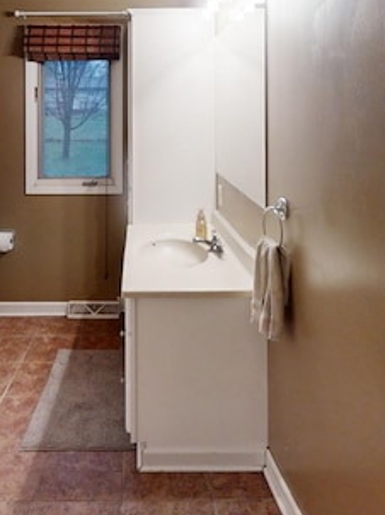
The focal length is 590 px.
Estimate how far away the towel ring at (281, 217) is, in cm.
190.2
